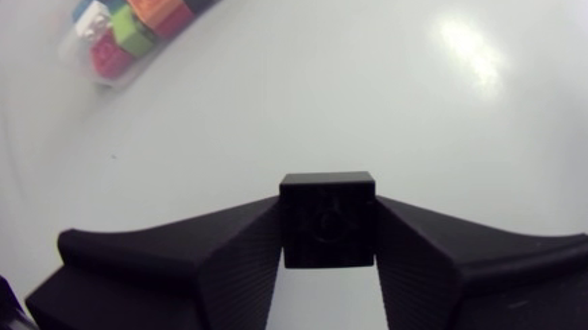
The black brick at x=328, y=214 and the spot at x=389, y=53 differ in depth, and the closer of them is the black brick at x=328, y=214.
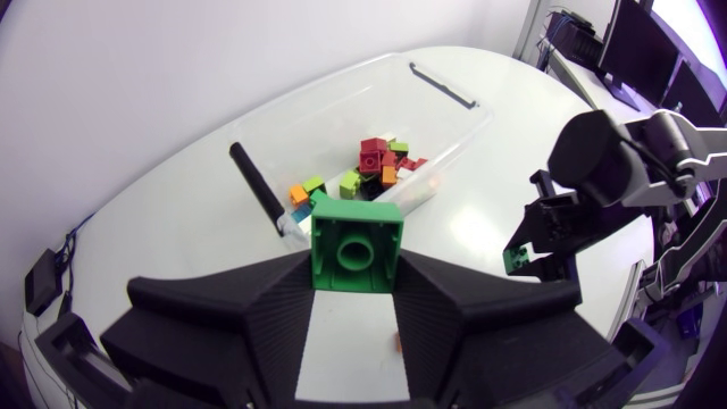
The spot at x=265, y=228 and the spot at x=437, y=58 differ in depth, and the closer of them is the spot at x=265, y=228.
